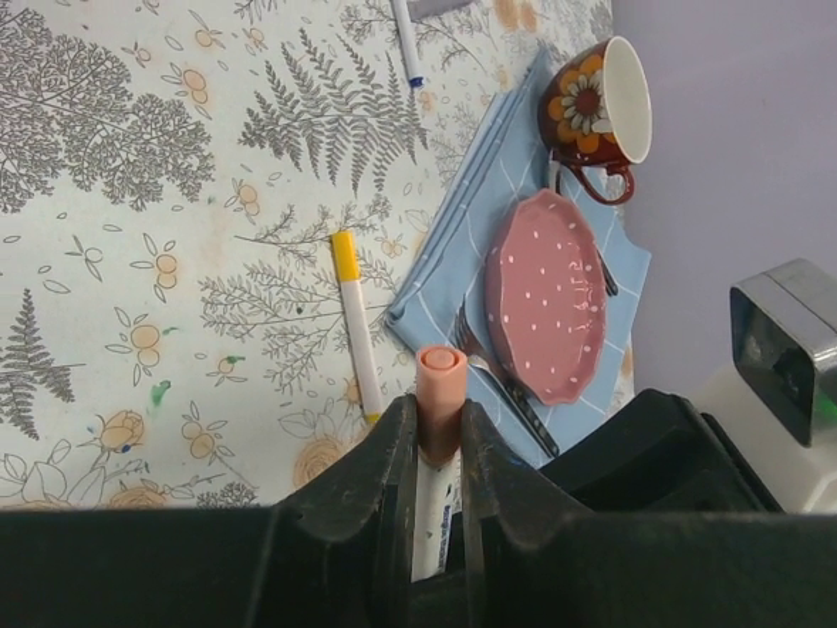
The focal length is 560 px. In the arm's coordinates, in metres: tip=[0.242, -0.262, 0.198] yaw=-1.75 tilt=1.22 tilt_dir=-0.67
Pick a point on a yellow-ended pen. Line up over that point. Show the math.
Yellow-ended pen: pixel (353, 320)
Where the gripper would land: (138, 406)
Offset right in the image ≈ 0.120 m
Offset up in the image ≈ 0.054 m
Image right, in the arm's axes = (cos(yaw), sin(yaw)) = (cos(-1.75), sin(-1.75)) = (-0.178, -0.984)
Image up, in the arm's axes = (-sin(yaw), cos(yaw)) = (0.984, -0.178)
Move = offset right × image right + offset up × image up = 0.120 × (-0.178, -0.984) + 0.054 × (0.984, -0.178) = (0.032, -0.128) m
Target = tip + move = (0.242, -0.262) + (0.032, -0.128) = (0.274, -0.390) m
Distance to move = √(0.032² + (-0.128)²) = 0.132 m
Lined up already (within 0.02 m)? 0.132 ≥ 0.02, so no
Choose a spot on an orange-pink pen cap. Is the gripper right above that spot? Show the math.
Orange-pink pen cap: pixel (441, 381)
Where the gripper would land: (138, 406)
Offset right in the image ≈ -0.015 m (measured parallel to the ground, though from here the point appears right of the landing spot)
Offset up in the image ≈ 0.009 m
Image right, in the arm's axes = (cos(yaw), sin(yaw)) = (cos(-1.75), sin(-1.75)) = (-0.178, -0.984)
Image up, in the arm's axes = (-sin(yaw), cos(yaw)) = (0.984, -0.178)
Move = offset right × image right + offset up × image up = -0.015 × (-0.178, -0.984) + 0.009 × (0.984, -0.178) = (0.012, 0.013) m
Target = tip + move = (0.242, -0.262) + (0.012, 0.013) = (0.254, -0.249) m
Distance to move = √(0.012² + 0.013²) = 0.018 m
Lined up (within 0.02 m)? 0.018 < 0.02, so yes
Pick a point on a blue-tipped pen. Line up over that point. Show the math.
Blue-tipped pen: pixel (408, 43)
Where the gripper would land: (138, 406)
Offset right in the image ≈ 0.158 m
Offset up in the image ≈ 0.256 m
Image right, in the arm's axes = (cos(yaw), sin(yaw)) = (cos(-1.75), sin(-1.75)) = (-0.178, -0.984)
Image up, in the arm's axes = (-sin(yaw), cos(yaw)) = (0.984, -0.178)
Move = offset right × image right + offset up × image up = 0.158 × (-0.178, -0.984) + 0.256 × (0.984, -0.178) = (0.224, -0.201) m
Target = tip + move = (0.242, -0.262) + (0.224, -0.201) = (0.466, -0.463) m
Distance to move = √(0.224² + (-0.201)²) = 0.301 m
Lined up already (within 0.02 m)? 0.301 ≥ 0.02, so no
